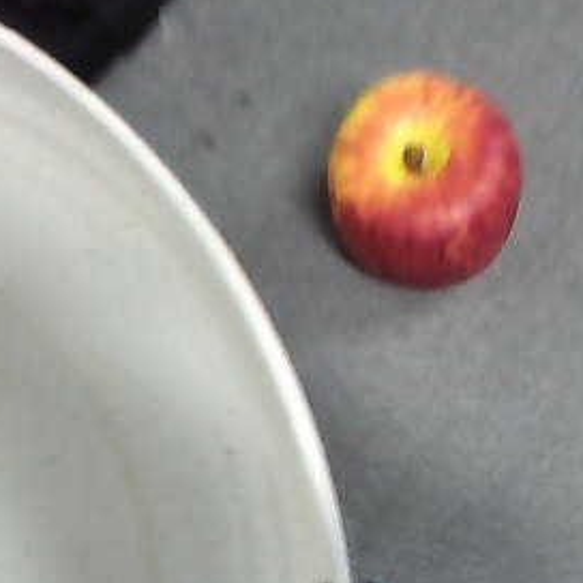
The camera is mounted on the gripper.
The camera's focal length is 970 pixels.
* **the apple distance from viewpoint:** 35.8 cm
* **the apple aperture needed:** 7.3 cm
